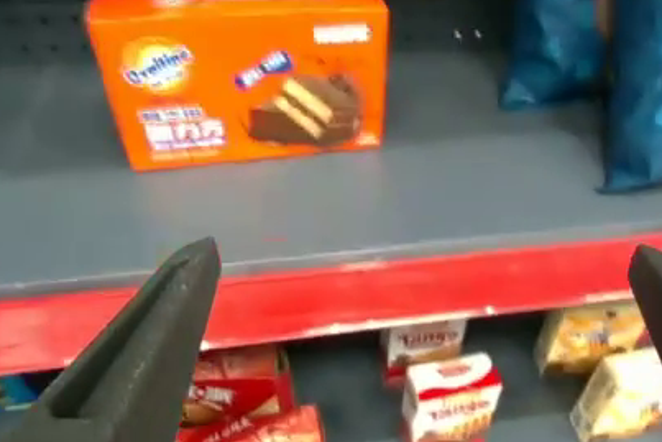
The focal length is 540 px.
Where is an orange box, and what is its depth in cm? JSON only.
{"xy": [237, 69], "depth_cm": 34.2}
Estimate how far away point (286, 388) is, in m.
0.64
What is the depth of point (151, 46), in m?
0.32
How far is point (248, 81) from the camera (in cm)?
34.8
